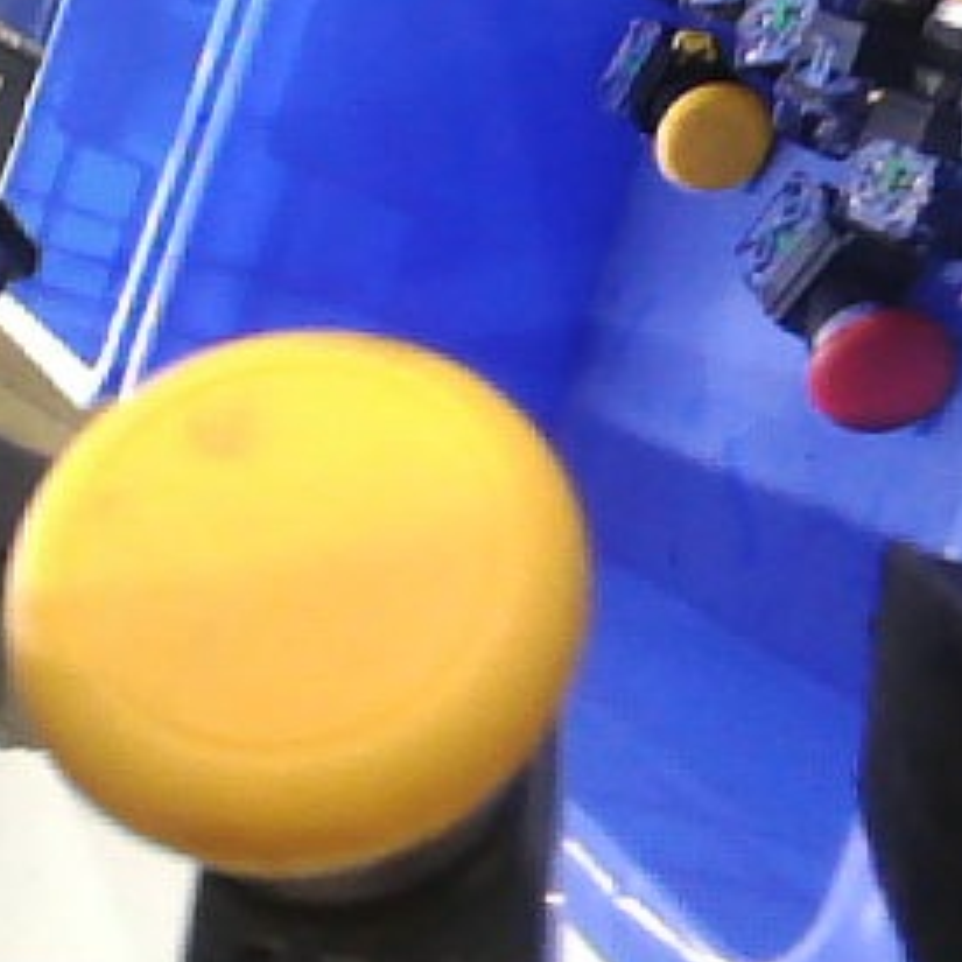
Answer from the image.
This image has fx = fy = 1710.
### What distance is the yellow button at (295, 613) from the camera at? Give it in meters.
About 0.103 meters

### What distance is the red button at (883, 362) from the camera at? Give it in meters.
About 0.446 meters

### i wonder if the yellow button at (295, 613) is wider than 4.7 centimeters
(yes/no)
No

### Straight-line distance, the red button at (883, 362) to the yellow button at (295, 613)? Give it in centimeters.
About 37.2 centimeters

